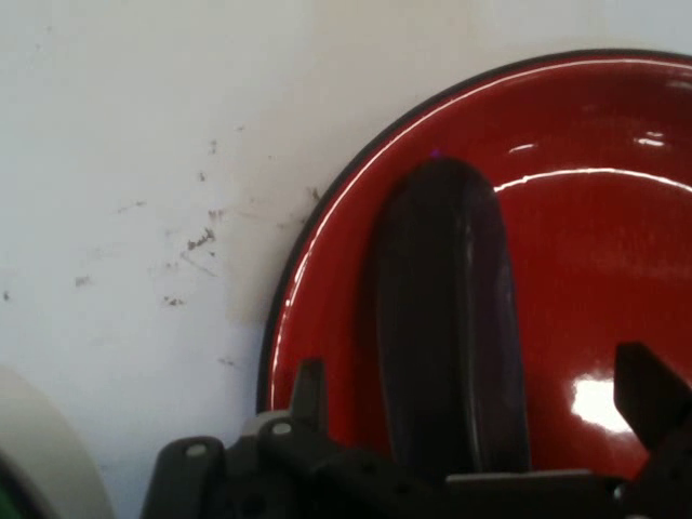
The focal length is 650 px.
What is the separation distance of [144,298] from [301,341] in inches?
2.74

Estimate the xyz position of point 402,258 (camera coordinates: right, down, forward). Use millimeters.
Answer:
(18, 0, 215)

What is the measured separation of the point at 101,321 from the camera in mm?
248

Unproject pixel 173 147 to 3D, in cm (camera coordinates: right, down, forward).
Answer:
(-7.1, -4.5, 26.7)

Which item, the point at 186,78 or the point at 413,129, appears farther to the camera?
the point at 186,78

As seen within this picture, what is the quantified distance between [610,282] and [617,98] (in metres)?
0.067

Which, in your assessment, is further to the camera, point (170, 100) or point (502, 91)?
point (170, 100)

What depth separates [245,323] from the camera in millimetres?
246

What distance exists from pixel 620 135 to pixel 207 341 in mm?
173

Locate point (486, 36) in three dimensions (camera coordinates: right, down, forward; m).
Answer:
(0.058, -0.094, 0.276)

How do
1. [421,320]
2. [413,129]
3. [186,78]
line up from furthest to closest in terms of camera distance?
[186,78]
[413,129]
[421,320]

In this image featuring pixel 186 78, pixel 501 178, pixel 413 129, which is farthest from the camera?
pixel 186 78

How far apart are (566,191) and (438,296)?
84 mm

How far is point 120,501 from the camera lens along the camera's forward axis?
23.0cm

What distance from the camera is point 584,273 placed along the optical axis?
0.801ft

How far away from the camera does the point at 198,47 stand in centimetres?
28.0

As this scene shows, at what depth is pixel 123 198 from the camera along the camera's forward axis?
0.262 metres

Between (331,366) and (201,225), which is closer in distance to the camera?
(331,366)

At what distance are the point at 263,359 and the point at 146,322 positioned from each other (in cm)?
6.0

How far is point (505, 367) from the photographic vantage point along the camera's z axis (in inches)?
7.71

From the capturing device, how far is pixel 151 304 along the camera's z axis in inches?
9.82

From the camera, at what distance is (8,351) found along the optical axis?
0.246 m

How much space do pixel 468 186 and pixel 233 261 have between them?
0.095 meters
